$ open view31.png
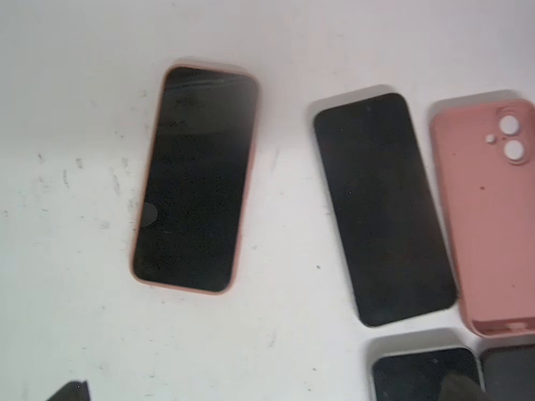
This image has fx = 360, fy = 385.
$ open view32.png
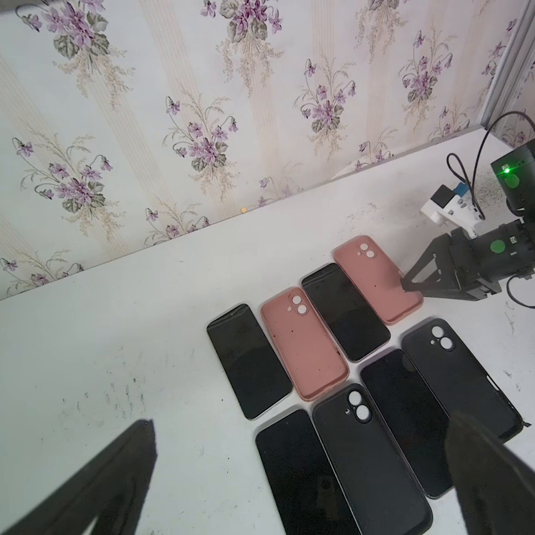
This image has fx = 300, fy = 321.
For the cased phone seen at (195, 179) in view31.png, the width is 2.8 in.
